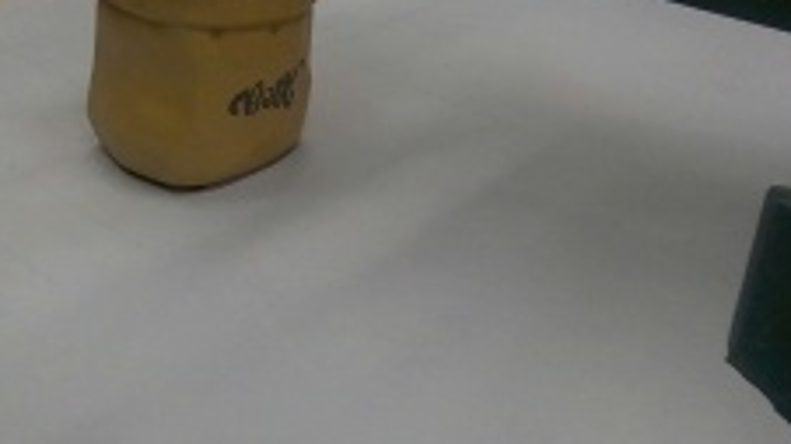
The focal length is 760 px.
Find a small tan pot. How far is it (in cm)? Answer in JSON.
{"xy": [201, 75], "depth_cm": 24.9}
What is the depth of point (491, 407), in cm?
20.5
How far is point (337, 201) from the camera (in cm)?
28.1
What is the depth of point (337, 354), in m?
0.21
